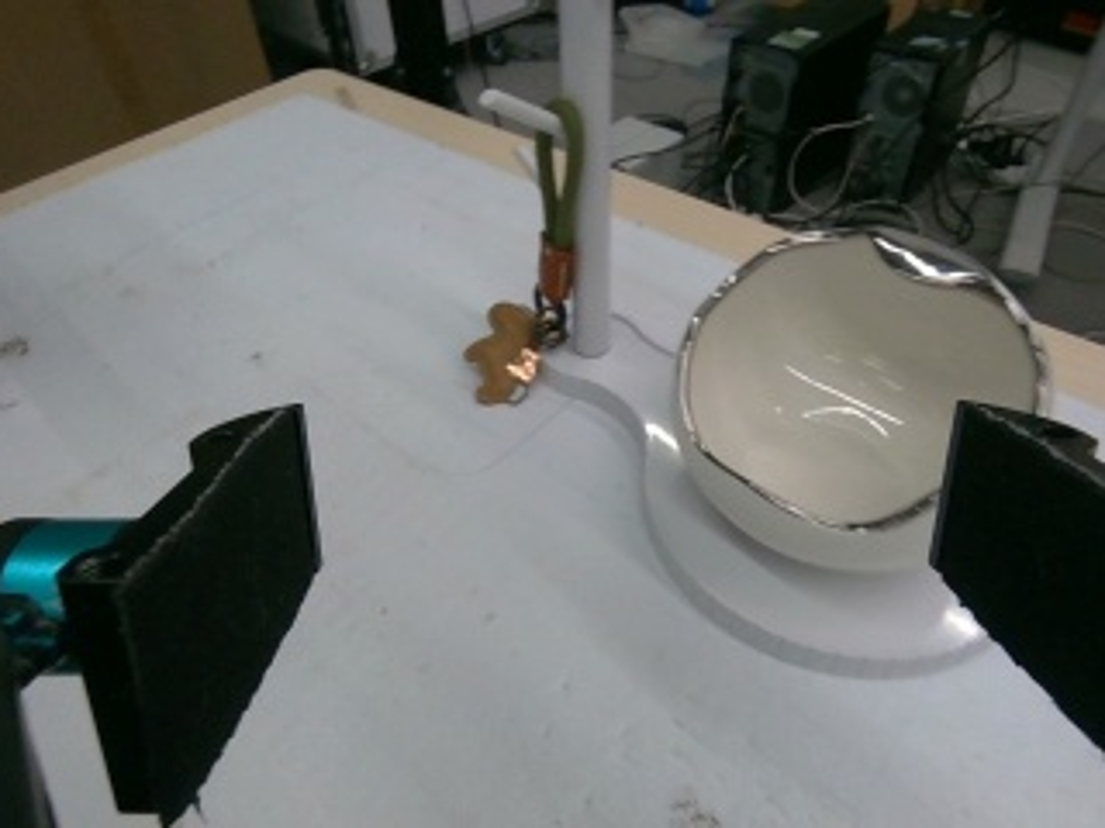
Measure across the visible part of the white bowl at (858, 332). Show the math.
Real span ≈ 12.3 cm
Opposite edges: (744, 527), (952, 252)
Span in pixels = sqrt((952 - 744)^2 + (527 - 252)^2) = 345 px
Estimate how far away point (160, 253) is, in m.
0.516
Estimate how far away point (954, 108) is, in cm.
159.0
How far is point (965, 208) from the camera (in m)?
1.638
